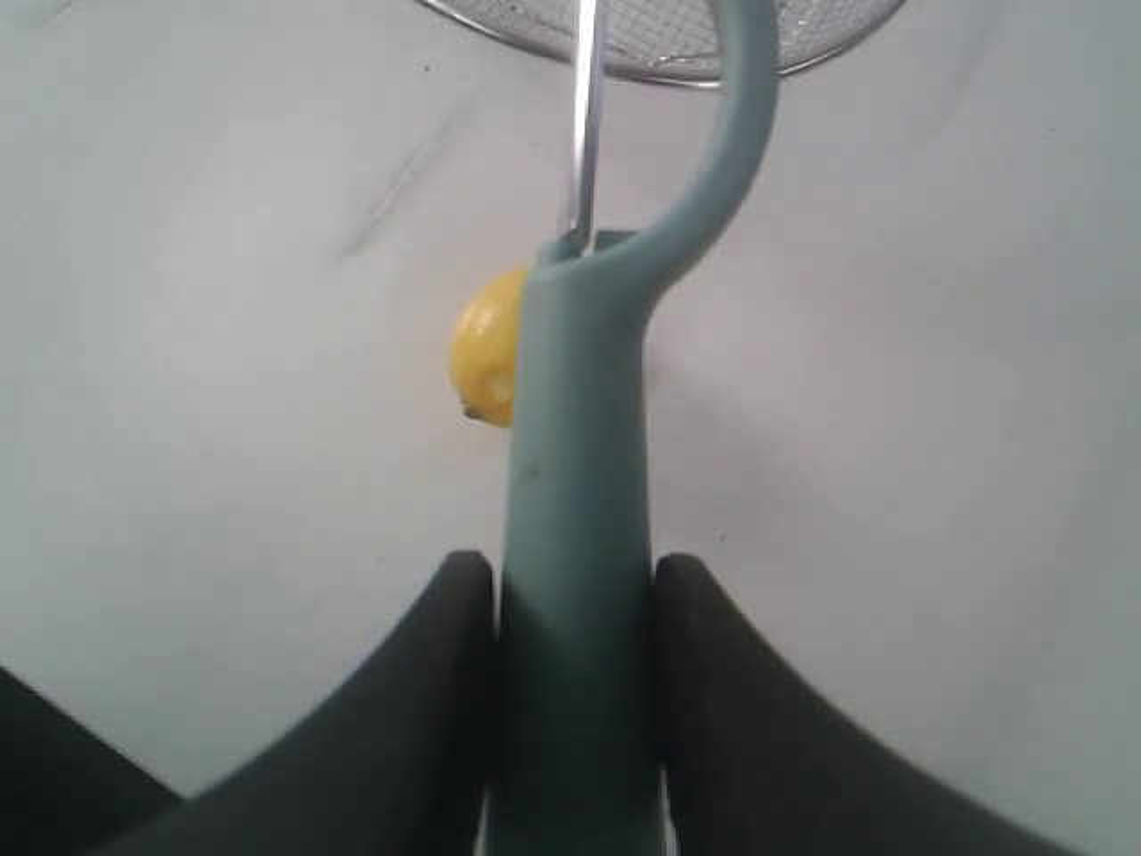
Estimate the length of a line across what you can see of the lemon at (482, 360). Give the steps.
Physical size ≈ 5.3 cm
Endpoints: (477, 418), (491, 282)
Size in pixels = √((491 - 477)² + (418 - 282)²) = 137 px
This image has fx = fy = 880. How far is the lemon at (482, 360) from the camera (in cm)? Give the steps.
Depth = focal length · physical size / size in pixels = 880 · 5.3 / 137 = 34.0 cm
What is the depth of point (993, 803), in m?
0.339
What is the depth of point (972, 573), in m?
0.355
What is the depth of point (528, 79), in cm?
39.9
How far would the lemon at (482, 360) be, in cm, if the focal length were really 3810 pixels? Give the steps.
Depth = focal length · physical size / size in pixels = 3810 · 5.3 / 137 = 147.4 cm
